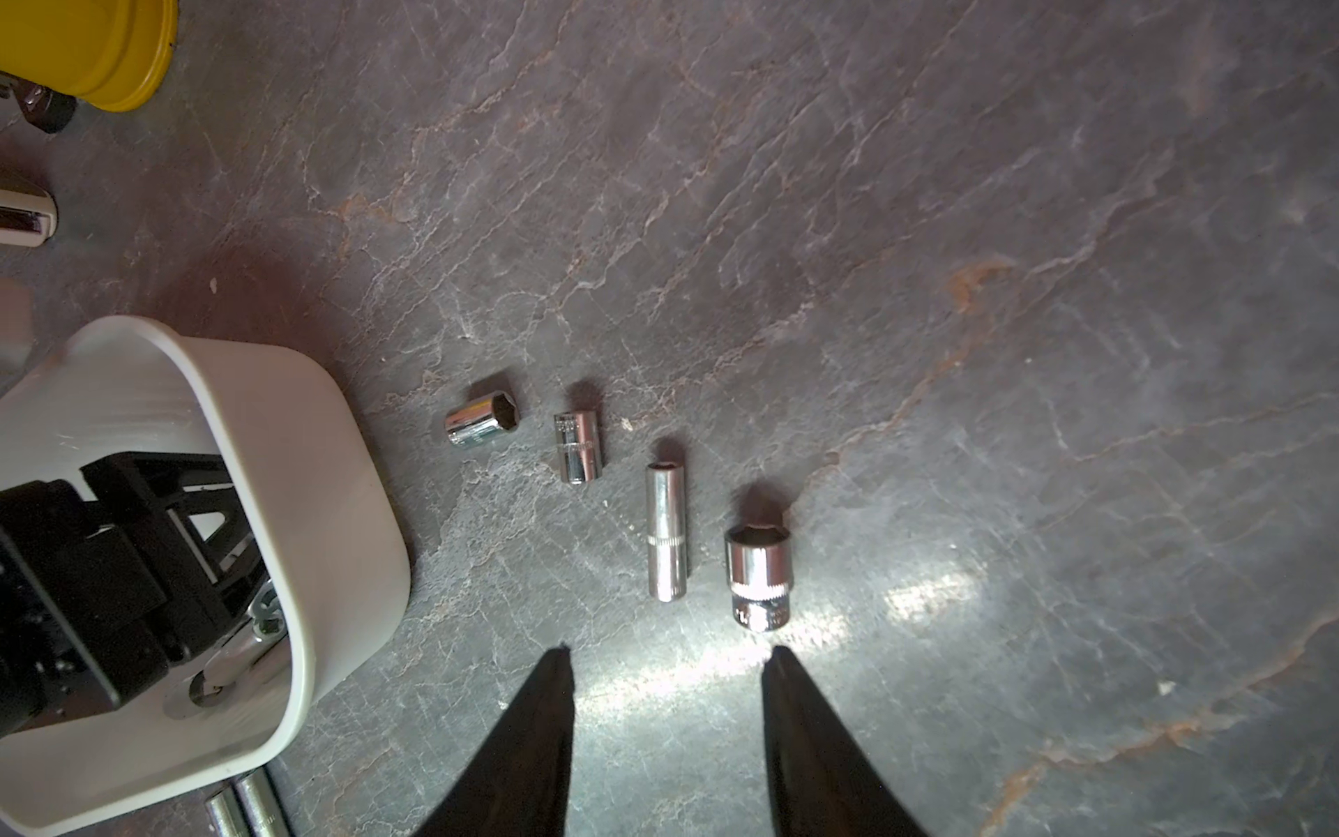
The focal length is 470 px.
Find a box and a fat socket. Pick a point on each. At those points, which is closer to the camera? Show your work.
Box: pixel (326, 464), depth ≈ 19.5 cm
Fat socket: pixel (757, 576), depth ≈ 16.0 cm
Comparison: 16.0 < 19.5
Closer: fat socket
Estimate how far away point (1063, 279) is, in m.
0.148
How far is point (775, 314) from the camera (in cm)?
17.2
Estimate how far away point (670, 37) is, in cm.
17.2
